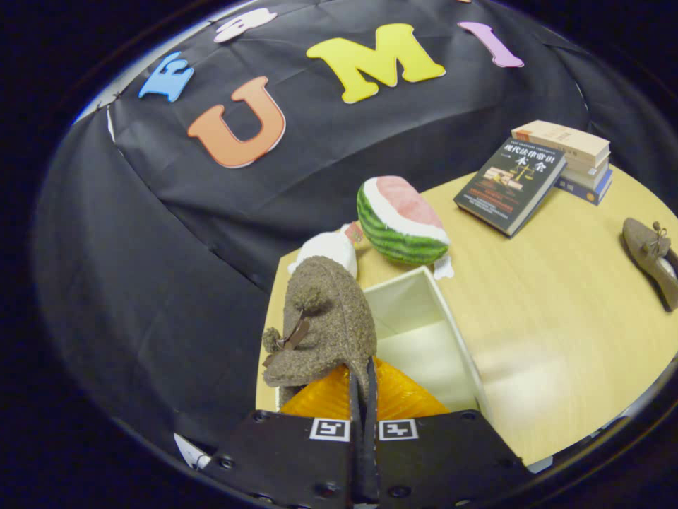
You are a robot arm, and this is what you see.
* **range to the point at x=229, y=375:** 0.731 metres
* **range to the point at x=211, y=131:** 0.562 metres
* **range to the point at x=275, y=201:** 0.741 metres
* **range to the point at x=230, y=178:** 0.681 metres
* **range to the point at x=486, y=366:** 0.231 metres
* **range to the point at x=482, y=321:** 0.286 metres
